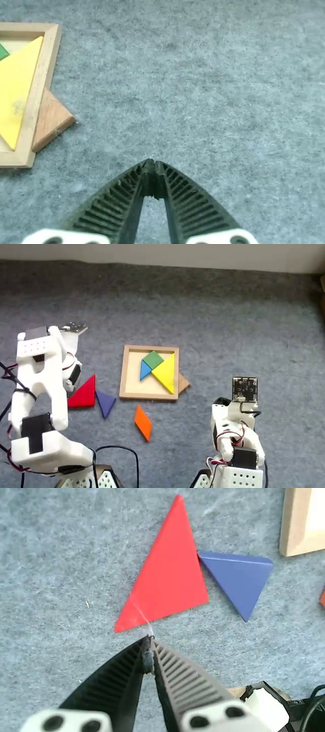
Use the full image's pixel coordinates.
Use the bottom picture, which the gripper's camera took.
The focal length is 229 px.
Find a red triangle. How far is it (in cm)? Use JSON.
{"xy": [167, 579], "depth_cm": 14.0}
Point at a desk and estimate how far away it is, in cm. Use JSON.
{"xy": [51, 564], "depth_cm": 13.6}
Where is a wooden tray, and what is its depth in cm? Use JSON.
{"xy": [299, 523], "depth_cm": 12.7}
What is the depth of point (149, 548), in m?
0.14
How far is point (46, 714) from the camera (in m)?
0.07
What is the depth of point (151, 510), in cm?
12.3
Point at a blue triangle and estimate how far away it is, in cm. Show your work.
Pixel: (239, 579)
Opposite edges: (221, 588), (262, 558)
Apparent size = √((262 − 221)² + (588 − 558)²) = 51 px
Physical size ≈ 3.1 cm
Distance = focal length × physical size ÷ apparent size = 229 × 3.1 ÷ 51 = 13.9 cm
